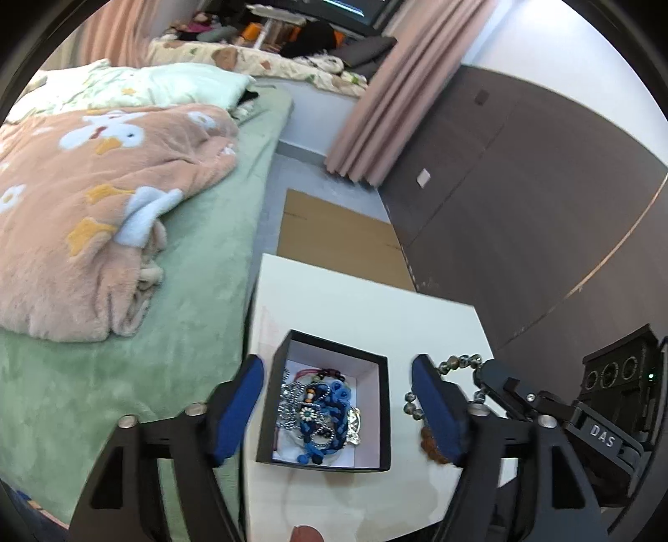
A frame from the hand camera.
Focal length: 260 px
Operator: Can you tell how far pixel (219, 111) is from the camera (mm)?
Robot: 459 millimeters
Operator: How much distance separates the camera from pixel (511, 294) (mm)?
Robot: 734 millimeters
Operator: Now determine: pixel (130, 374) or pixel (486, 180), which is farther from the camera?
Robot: pixel (486, 180)
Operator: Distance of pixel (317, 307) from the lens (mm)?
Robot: 327 millimeters
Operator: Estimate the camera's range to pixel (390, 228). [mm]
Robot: 1518 millimeters
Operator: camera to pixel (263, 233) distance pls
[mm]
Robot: 1022 millimeters
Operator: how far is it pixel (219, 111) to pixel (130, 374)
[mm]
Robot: 589 millimeters
